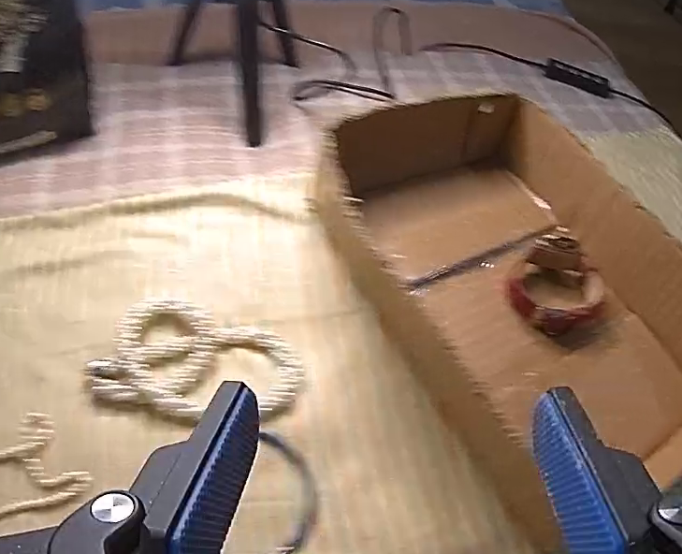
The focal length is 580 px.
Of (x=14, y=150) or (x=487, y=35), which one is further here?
(x=487, y=35)

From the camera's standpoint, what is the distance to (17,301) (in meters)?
0.299

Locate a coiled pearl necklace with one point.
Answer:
(193, 361)

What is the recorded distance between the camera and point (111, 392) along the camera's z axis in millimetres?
275

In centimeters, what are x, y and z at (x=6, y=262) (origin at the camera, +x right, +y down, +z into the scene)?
(-20.7, -0.7, 31.3)

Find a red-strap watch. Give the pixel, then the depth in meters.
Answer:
[562, 291], 0.351 meters

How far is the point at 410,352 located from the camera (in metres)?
0.297

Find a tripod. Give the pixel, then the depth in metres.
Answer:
(249, 34), 0.377 metres

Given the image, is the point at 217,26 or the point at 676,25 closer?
the point at 217,26

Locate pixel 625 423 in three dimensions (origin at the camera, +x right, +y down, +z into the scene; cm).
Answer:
(16.2, 8.6, 29.7)

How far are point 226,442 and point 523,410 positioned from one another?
230mm

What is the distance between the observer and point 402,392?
0.986 feet

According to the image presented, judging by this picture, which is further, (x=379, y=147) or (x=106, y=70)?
(x=106, y=70)

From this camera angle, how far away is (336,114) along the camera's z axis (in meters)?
0.442

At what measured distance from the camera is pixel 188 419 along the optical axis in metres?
0.277

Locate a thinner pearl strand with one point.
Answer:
[1,469]

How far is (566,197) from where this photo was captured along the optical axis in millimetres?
377

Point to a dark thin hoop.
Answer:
(296, 502)

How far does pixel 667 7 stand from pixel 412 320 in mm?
2041

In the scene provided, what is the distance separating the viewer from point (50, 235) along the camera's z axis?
0.329 m

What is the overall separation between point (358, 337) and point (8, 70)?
0.289m
